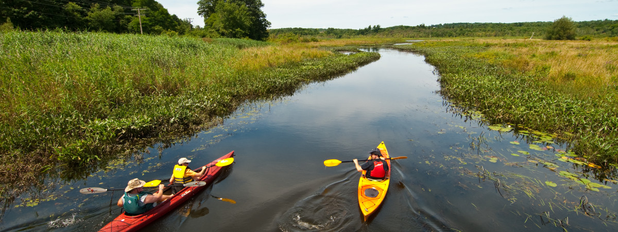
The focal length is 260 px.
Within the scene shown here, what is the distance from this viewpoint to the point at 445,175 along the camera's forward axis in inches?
271

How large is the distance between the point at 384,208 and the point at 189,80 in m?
10.7

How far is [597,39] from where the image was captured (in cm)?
4528

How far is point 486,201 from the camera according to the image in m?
5.80

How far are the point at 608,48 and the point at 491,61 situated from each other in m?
14.0

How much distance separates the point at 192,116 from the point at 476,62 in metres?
23.3

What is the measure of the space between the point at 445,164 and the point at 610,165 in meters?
4.06

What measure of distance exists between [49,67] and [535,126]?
55.6ft

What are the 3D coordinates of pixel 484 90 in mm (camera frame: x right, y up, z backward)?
(8655, 1255, -12859)

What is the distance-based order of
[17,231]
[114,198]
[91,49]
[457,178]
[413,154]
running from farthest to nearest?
[91,49] → [413,154] → [457,178] → [114,198] → [17,231]

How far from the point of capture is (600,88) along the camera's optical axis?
11.1 m

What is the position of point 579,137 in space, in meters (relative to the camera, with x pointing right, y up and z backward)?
(8.23, -0.67, -7.95)

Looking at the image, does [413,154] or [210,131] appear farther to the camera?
[210,131]

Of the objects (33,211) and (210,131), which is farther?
(210,131)

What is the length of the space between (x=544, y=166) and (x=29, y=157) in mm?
13208

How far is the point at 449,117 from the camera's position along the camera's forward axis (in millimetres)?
11289

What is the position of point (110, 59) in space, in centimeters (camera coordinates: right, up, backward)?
(-824, 235, -1088)

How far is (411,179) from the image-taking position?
6.74 meters

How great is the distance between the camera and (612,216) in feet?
17.2

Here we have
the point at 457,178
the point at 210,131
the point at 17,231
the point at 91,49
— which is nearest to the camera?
the point at 17,231

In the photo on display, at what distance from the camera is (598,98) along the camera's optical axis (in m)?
10.1

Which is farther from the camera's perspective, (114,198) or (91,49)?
(91,49)

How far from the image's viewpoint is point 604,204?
18.2 ft
